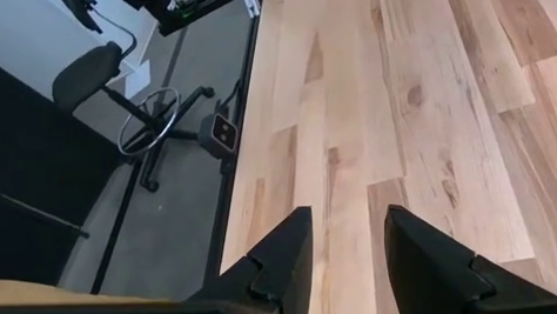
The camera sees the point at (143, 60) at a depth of 3.27m.
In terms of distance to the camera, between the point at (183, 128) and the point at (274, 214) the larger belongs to the point at (183, 128).
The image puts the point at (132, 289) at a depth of 1.79m.
